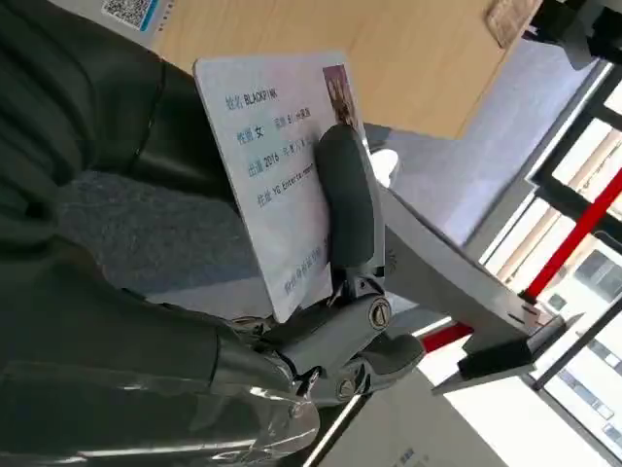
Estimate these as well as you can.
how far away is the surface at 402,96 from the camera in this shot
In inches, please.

19.2 in

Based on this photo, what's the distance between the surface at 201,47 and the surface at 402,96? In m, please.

0.260 m

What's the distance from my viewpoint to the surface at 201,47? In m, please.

0.309 m

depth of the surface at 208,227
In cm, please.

151.4 cm

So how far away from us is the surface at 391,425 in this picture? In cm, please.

313.9 cm

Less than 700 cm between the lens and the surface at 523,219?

yes

